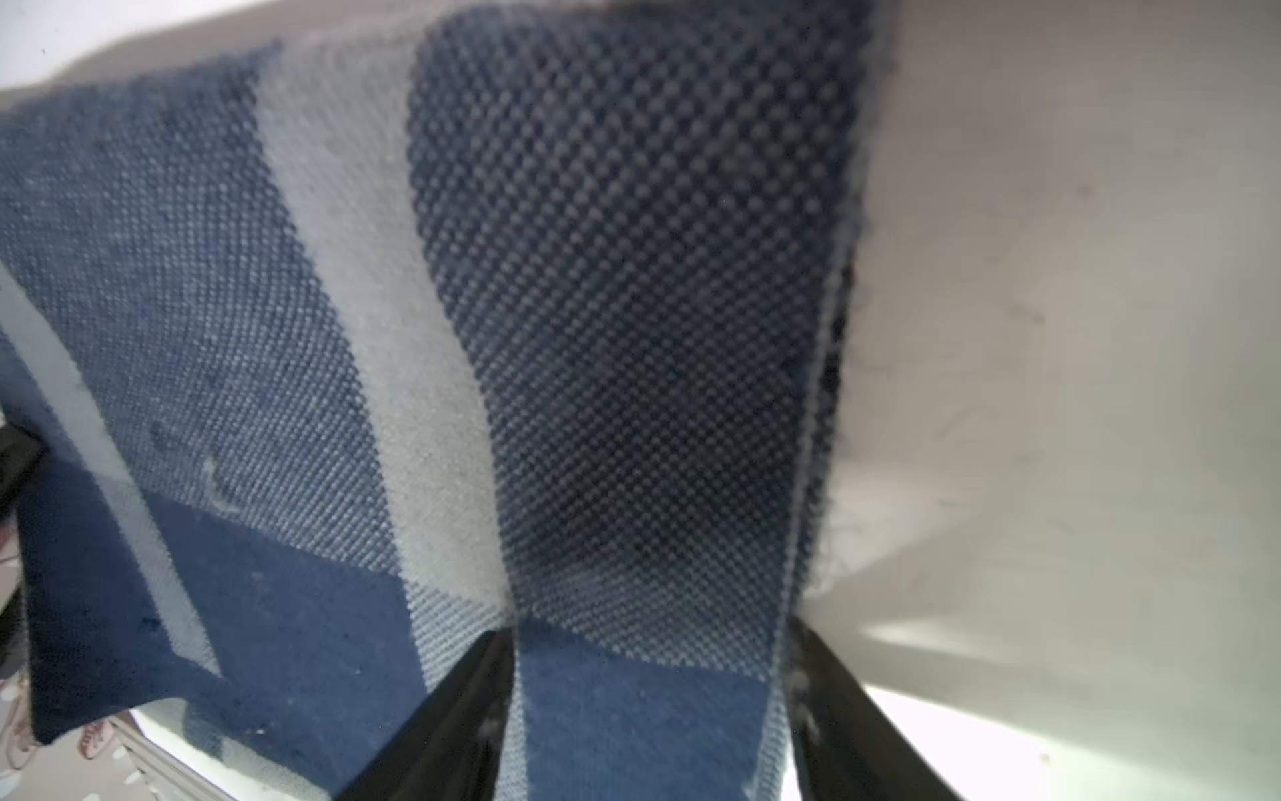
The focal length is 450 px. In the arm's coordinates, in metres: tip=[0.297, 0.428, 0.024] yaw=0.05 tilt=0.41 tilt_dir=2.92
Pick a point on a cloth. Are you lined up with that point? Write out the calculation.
Cloth: pixel (623, 312)
Going straight down, the gripper lands at: (643, 652)
Gap right in the picture: about -0.003 m
Gap up in the picture: about 0.067 m
Picture right, in the arm's axes = (cos(yaw), sin(yaw)) = (cos(0.05), sin(0.05)) = (0.999, 0.050)
Picture up, in the arm's axes = (-sin(yaw), cos(yaw)) = (-0.050, 0.999)
Move = gap right * picture right + gap up * picture up = -0.003 * (0.999, 0.050) + 0.067 * (-0.050, 0.999) = (-0.006, 0.067) m
New position = tip + move = (0.297, 0.428) + (-0.006, 0.067) = (0.291, 0.495) m
Distance to move = sqrt((-0.006)^2 + 0.067^2) = 0.067 m
Lined up (within 0.02 m)? 0.067 >= 0.02, so no
